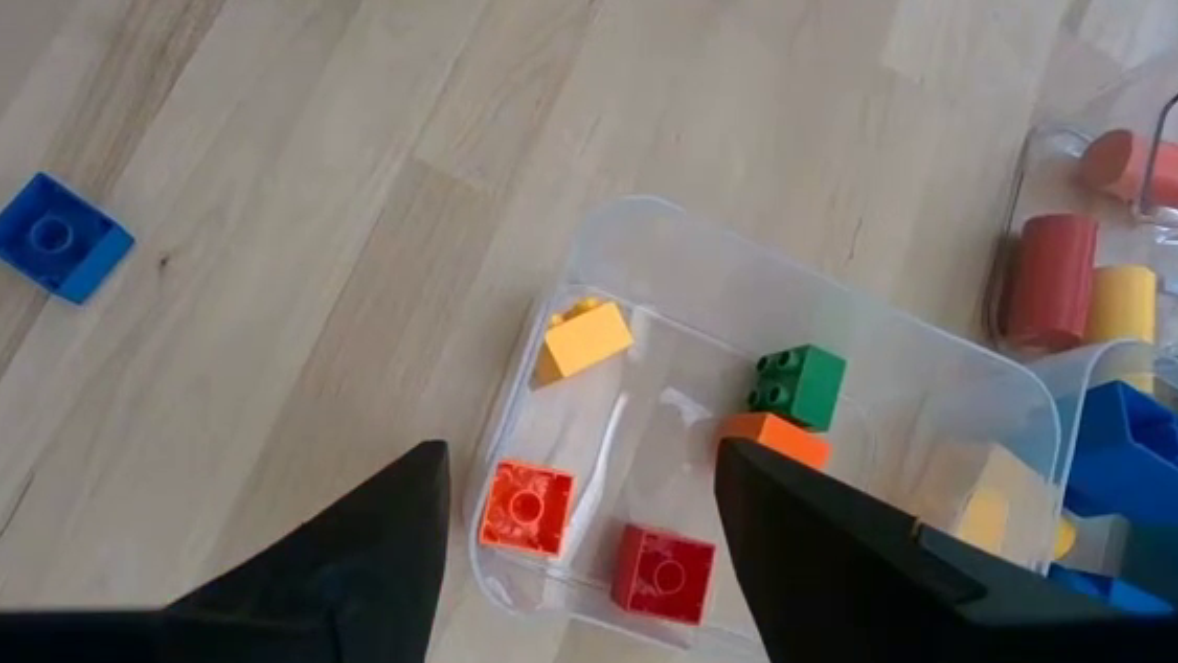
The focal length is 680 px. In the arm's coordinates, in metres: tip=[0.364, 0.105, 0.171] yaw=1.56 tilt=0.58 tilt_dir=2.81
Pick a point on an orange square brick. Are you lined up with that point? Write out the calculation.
Orange square brick: pixel (526, 515)
Going straight down, the gripper lands at: (454, 492)
Error right in the image ~ 0.025 m
Error up in the image ~ -0.009 m
Image right, in the arm's axes = (cos(yaw), sin(yaw)) = (cos(1.56), sin(1.56)) = (0.011, 1.000)
Image up, in the arm's axes = (-sin(yaw), cos(yaw)) = (-1.000, 0.011)
Move = error right * image right + error up * image up = 0.025 * (0.011, 1.000) + (-0.009) * (-1.000, 0.011) = (0.009, 0.025) m
Target = tip + move = (0.364, 0.105) + (0.009, 0.025) = (0.373, 0.130) m
Length of the move = sqrt(0.009**2 + 0.025**2) = 0.027 m
Lined up (within 0.02 m)? 0.027 >= 0.02, so no
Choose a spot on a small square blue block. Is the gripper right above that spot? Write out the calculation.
Small square blue block: pixel (51, 233)
Going straight down, the gripper lands at: (454, 492)
Error right in the image ~ -0.146 m
Error up in the image ~ 0.087 m
Image right, in the arm's axes = (cos(yaw), sin(yaw)) = (cos(1.56), sin(1.56)) = (0.011, 1.000)
Image up, in the arm's axes = (-sin(yaw), cos(yaw)) = (-1.000, 0.011)
Move = error right * image right + error up * image up = -0.146 * (0.011, 1.000) + 0.087 * (-1.000, 0.011) = (-0.089, -0.145) m
Target = tip + move = (0.364, 0.105) + (-0.089, -0.145) = (0.275, -0.040) m
Length of the move = sqrt((-0.089)**2 + (-0.145)**2) = 0.170 m
Lined up (within 0.02 m)? 0.170 >= 0.02, so no
